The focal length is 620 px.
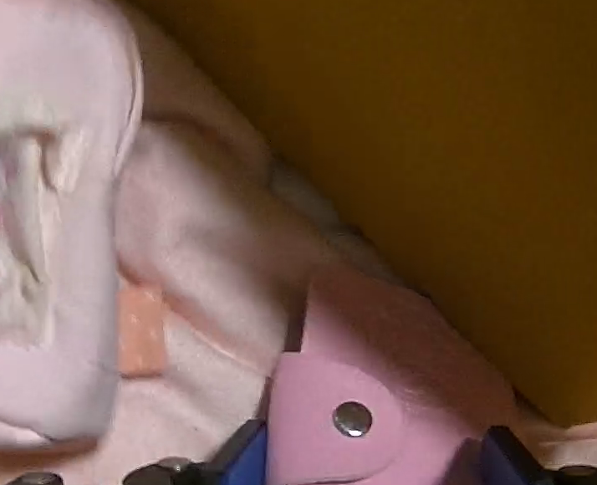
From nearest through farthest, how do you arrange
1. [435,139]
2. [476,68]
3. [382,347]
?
[476,68]
[435,139]
[382,347]

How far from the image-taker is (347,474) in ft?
0.392

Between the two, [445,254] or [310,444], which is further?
[445,254]

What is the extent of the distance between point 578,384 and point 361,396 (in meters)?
0.069

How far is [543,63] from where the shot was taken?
0.106 meters

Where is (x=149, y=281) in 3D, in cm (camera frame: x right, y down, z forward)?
(-3.9, 1.0, 15.9)

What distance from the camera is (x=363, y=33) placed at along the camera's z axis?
5.30 inches

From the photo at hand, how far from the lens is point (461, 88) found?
0.407 feet

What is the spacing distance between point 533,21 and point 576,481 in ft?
0.261

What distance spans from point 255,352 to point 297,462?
1.66 inches

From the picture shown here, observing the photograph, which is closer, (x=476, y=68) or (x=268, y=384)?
(x=476, y=68)

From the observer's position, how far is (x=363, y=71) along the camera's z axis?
0.142m

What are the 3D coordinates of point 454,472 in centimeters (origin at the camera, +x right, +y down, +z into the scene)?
(3.2, 4.9, 12.4)

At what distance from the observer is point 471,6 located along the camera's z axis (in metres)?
0.110

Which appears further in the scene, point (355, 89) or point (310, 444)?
point (355, 89)

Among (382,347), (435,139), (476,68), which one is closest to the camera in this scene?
(476,68)

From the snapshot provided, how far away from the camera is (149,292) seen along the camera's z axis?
6.19 inches

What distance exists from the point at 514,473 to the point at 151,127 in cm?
13.1

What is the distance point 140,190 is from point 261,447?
0.262 ft

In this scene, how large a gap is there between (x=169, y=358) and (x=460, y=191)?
82 millimetres

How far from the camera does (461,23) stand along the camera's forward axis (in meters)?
0.114

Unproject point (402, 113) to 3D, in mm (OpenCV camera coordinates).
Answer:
(23, -30, 141)

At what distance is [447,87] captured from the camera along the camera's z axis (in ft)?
0.417
